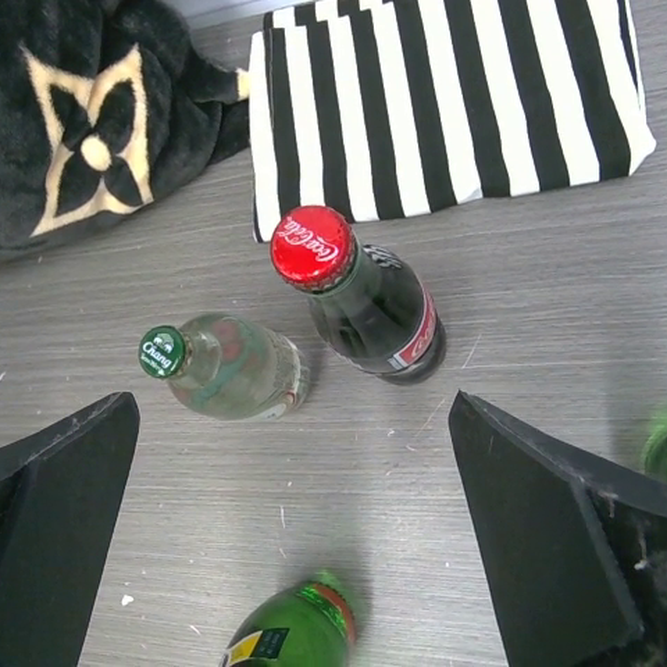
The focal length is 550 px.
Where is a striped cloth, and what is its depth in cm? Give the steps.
Location: (398, 107)
Edges: (250, 127), (636, 62)
Apparent span = √((636 − 250)² + (127 − 62)²) = 391 px
Actual span ≈ 28.0 cm
Distance from the camera = focal length × actual span / apparent span = 550 × 28.0 / 391 = 39.4 cm
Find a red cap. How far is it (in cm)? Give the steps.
Location: (311, 243)
Edges: (282, 277), (342, 217)
Apparent span = √((342 − 282)² + (277 − 217)²) = 85 px
Actual span ≈ 2.6 cm
Distance from the camera = focal length × actual span / apparent span = 550 × 2.6 / 85 = 16.8 cm
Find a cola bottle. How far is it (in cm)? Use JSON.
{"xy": [373, 311], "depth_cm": 21.8}
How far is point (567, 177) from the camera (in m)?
0.37
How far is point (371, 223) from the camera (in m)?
0.42
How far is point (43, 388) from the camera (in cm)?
49.8
